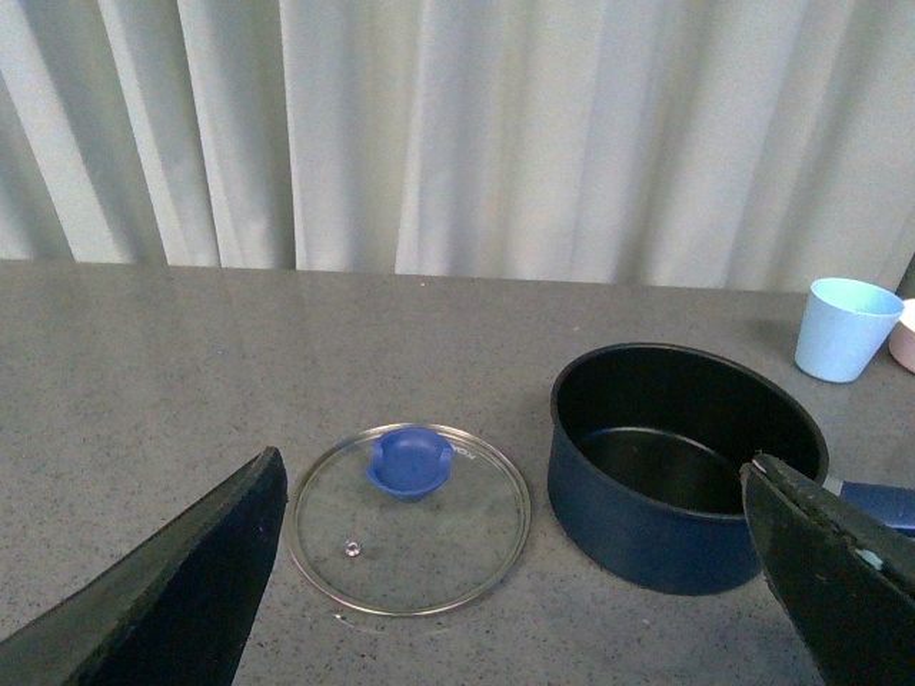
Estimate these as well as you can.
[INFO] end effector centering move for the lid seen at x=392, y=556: 0.05 metres to the left, 0.23 metres down
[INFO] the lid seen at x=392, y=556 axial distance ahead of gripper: 0.18 metres
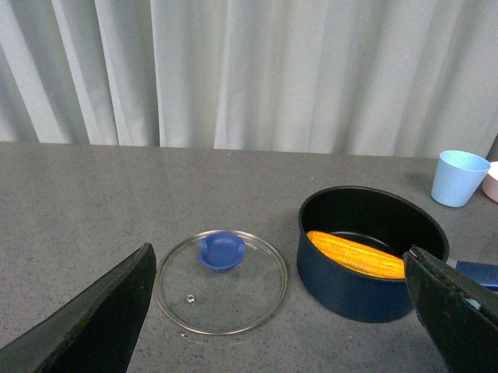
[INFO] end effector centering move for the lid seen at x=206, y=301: 0.06 metres to the left, 0.23 metres down
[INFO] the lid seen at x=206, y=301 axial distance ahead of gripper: 0.18 metres
